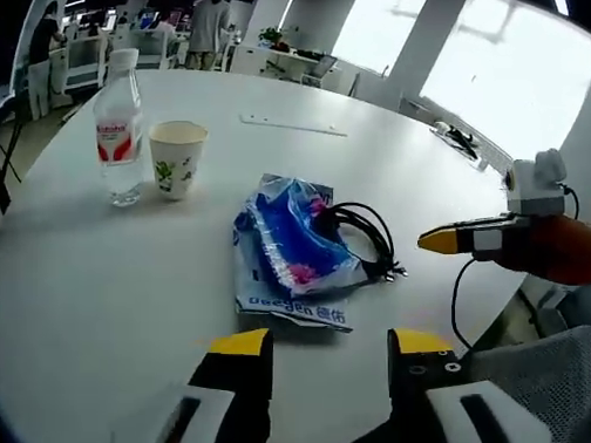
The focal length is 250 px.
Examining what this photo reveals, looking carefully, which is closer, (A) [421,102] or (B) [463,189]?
(B) [463,189]

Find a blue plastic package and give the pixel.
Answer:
(289, 250)

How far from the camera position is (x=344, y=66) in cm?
340.5

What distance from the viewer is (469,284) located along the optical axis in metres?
0.315

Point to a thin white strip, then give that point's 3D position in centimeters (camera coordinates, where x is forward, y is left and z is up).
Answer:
(291, 125), at (57.0, 1.5, 23.1)

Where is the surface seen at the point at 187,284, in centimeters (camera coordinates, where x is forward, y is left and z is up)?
(21.0, 10.3, -5.7)

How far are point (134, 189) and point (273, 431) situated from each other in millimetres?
280

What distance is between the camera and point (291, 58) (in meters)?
3.244

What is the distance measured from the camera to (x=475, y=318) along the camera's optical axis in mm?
262

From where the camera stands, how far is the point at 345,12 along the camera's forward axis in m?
3.396

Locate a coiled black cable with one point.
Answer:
(358, 237)

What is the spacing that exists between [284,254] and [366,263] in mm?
94

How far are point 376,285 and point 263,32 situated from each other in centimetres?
398.3

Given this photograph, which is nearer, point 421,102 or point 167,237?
point 167,237

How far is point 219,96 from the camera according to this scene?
0.623m

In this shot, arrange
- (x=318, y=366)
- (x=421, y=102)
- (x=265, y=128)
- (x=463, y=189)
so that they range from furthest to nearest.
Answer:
1. (x=421, y=102)
2. (x=463, y=189)
3. (x=265, y=128)
4. (x=318, y=366)

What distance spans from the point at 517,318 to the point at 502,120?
1.899 m

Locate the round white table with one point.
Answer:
(100, 297)

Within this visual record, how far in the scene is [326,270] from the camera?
0.223 m

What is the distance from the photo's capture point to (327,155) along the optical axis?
50.0 cm

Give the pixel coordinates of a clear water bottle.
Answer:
(117, 130)

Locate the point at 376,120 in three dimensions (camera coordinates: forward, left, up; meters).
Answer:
(0.943, -0.334, 0.433)

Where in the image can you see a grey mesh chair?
(534, 401)
